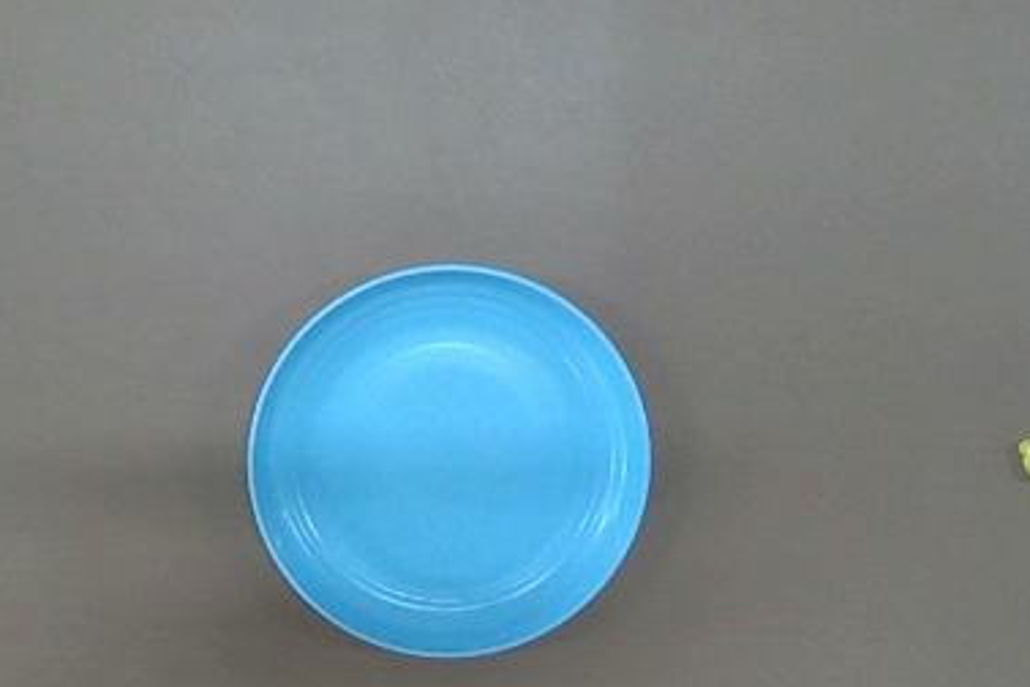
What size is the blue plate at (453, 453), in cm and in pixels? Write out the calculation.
Real size ≈ 19.6 cm
Edge pixels: (309, 601), (590, 319)
Size in pixels = √((590 - 309)² + (601 - 319)²) = 398 px
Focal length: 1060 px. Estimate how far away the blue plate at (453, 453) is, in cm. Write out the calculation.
Depth = focal length · real size / size in pixels = 1060 · 19.6 / 398 = 52.2 cm
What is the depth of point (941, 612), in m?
0.552
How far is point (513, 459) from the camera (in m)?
0.534
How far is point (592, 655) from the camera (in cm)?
56.0
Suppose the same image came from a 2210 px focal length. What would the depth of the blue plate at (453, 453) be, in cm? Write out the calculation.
Depth = focal length · real size / size in pixels = 2210 · 19.6 / 398 = 108.8 cm
